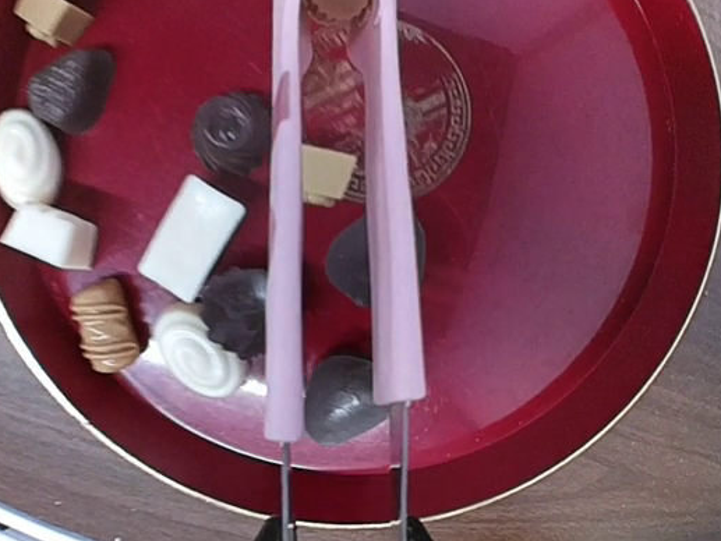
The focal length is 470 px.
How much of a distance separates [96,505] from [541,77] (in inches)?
10.33

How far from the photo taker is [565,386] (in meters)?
0.186

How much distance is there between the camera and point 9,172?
0.128 meters

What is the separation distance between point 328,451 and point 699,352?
7.59 inches

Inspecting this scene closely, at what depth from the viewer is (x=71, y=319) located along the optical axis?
0.155m

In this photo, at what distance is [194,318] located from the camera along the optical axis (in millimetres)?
151

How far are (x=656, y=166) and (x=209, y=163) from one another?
18.6cm

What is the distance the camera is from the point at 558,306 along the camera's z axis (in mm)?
182

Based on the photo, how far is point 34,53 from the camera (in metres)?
0.139

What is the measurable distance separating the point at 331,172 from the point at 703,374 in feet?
0.716

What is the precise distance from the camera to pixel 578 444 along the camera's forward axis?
165 mm

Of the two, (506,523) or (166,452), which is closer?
(166,452)

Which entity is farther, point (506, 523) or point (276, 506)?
point (506, 523)

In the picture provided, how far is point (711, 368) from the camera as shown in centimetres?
20.3

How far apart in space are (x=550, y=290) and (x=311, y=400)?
0.338 ft

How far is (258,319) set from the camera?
147 mm

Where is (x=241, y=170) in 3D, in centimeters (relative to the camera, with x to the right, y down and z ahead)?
(-4.0, -3.4, 15.4)

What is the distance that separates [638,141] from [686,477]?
19.0cm

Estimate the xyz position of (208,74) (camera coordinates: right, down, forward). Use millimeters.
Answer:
(-53, -70, 153)

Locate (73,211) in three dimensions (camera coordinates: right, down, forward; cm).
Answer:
(-10.6, -2.3, 15.2)

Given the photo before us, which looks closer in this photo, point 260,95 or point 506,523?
point 260,95
